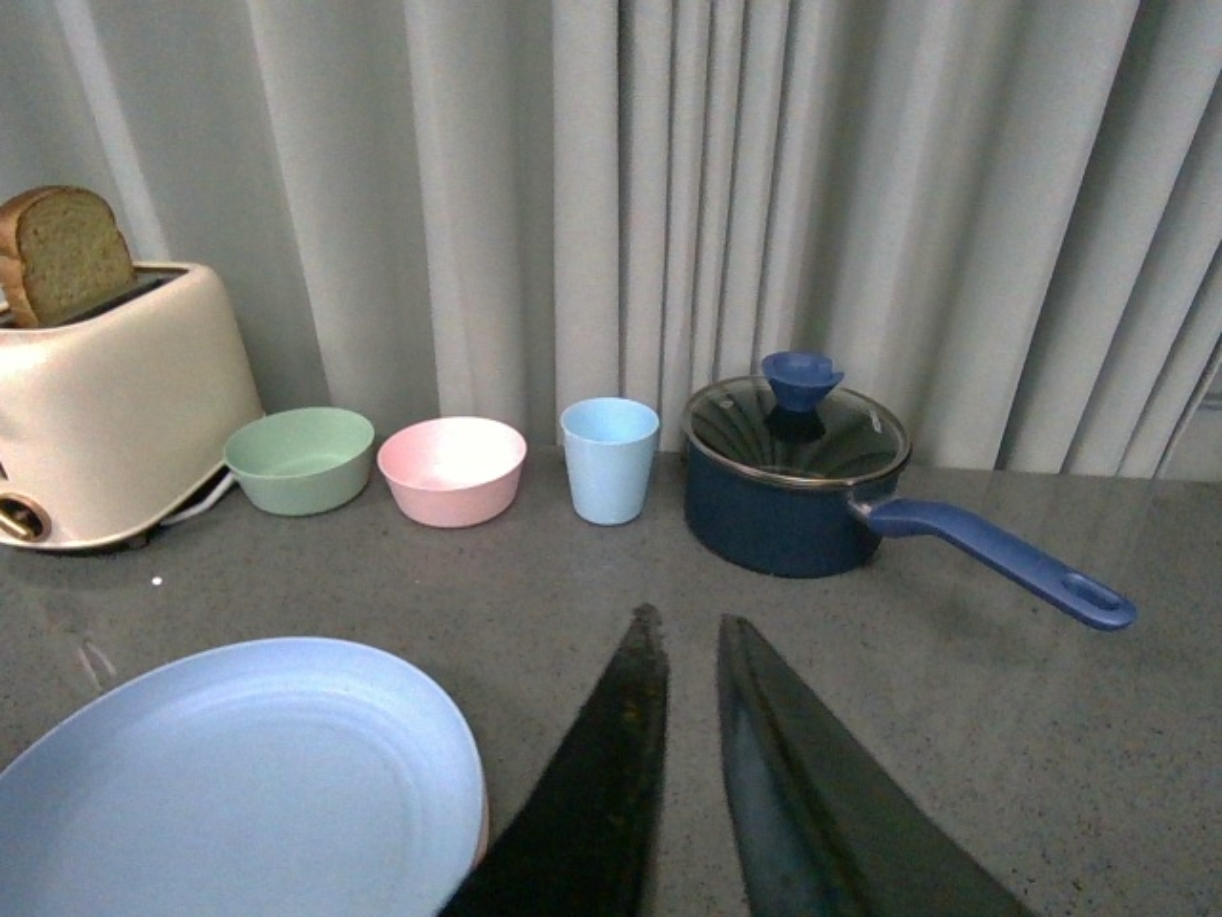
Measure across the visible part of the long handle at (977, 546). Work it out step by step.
Real span ≈ 16.8 cm
Edge pixels: (873, 501), (1134, 614)
Span in the image = √((1134 - 873)² + (614 - 501)²) = 284 px
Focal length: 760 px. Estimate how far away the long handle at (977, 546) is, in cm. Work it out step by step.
Depth = focal length × real span / span in the image = 760 × 16.8 / 284 = 45.0 cm
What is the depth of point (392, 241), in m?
0.67
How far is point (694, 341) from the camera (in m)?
0.65
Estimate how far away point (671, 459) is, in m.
0.69
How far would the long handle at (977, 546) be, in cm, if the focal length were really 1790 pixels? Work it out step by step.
Depth = focal length × real span / span in the image = 1790 × 16.8 / 284 = 105.9 cm
